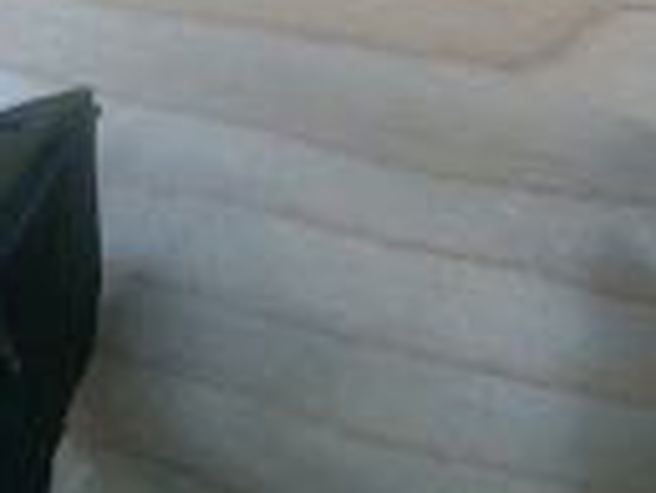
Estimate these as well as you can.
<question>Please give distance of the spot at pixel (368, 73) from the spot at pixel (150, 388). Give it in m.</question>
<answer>About 0.042 meters apart.</answer>
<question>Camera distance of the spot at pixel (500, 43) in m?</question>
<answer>0.123 meters.</answer>
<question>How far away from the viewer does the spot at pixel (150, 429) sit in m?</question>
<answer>0.104 meters.</answer>
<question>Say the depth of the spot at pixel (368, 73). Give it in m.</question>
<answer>It's about 0.121 meters away.</answer>
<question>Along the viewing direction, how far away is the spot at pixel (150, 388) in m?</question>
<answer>I'd estimate 0.106 meters.</answer>
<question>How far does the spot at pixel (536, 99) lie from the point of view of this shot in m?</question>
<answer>About 0.120 meters.</answer>
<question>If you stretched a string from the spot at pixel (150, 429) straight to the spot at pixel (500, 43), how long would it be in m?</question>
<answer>Best guess: 0.057 meters.</answer>
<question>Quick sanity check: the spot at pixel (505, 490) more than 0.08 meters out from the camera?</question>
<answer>yes</answer>
